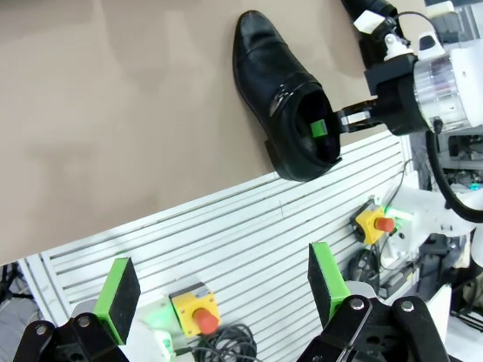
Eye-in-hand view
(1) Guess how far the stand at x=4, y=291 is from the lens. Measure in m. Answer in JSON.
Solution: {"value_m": 0.763}
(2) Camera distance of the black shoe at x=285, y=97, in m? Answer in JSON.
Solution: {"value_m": 0.411}
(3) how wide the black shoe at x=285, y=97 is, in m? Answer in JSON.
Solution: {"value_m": 0.101}
